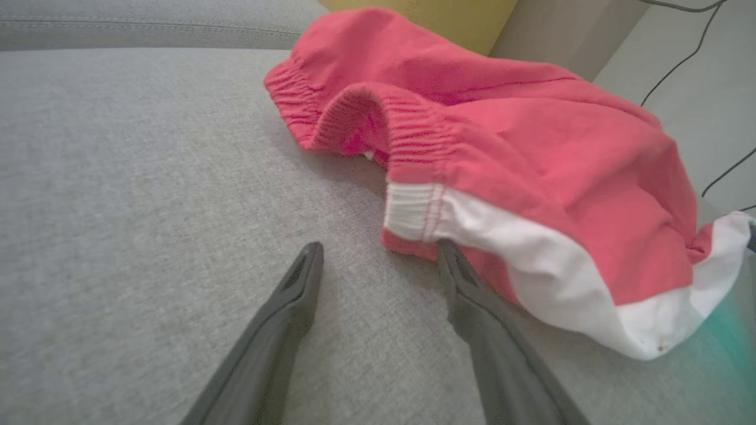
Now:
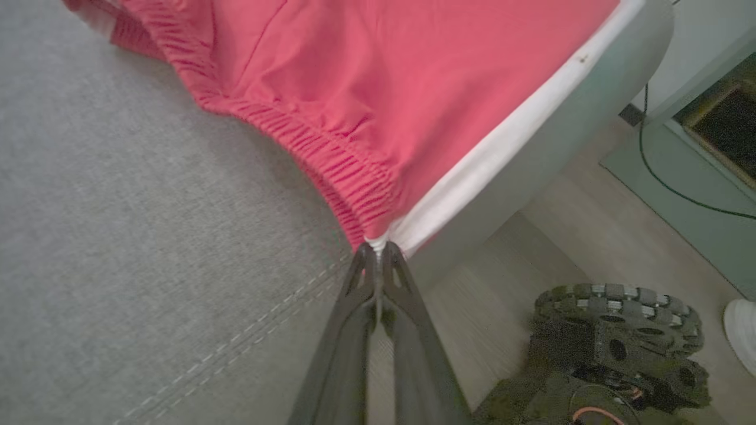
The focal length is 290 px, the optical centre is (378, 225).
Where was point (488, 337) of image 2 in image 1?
out of view
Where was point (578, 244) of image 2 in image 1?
out of view
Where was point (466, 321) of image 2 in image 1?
out of view
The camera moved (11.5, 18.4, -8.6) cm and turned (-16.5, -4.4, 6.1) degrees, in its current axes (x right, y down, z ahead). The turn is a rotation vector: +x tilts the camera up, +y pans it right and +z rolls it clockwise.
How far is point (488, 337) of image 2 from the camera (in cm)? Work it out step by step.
In image 1: out of view, so can't triangulate
Depth: about 44.0 cm
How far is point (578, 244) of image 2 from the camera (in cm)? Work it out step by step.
In image 1: out of view, so can't triangulate
Depth: about 55.2 cm
